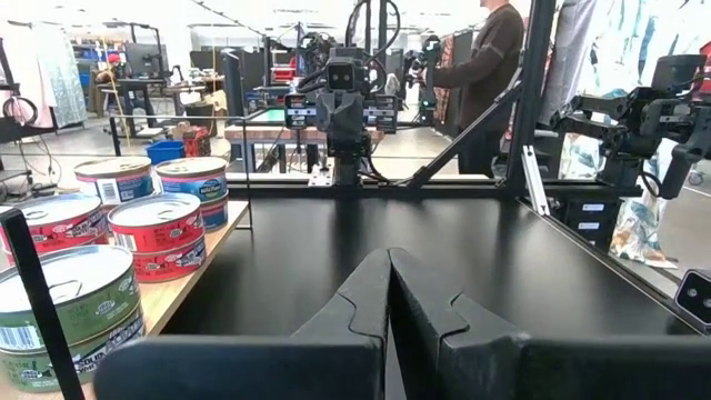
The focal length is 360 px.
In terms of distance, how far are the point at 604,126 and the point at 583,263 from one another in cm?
42.8

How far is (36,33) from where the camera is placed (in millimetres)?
3674

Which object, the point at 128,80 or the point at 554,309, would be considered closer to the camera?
the point at 554,309

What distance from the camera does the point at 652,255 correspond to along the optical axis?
2.044 metres

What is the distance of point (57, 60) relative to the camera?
382.3 cm

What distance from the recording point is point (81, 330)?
0.225 metres

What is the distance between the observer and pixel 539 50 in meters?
0.673

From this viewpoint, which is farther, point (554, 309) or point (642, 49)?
point (642, 49)

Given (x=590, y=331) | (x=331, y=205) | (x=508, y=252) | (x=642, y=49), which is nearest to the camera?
(x=590, y=331)

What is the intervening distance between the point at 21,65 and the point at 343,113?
4.807 m

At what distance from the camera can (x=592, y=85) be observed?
2.326 m

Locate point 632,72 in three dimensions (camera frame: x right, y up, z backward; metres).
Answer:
(1.551, 0.740, -2.009)

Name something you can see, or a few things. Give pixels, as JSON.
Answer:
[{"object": "person", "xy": [488, 56]}]

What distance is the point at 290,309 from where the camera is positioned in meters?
0.386

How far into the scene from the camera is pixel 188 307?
389 millimetres

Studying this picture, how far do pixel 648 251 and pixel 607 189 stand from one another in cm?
177.9

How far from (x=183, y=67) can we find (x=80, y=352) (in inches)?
170.66

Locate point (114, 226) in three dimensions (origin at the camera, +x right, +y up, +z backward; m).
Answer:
(-0.230, -0.021, -0.339)
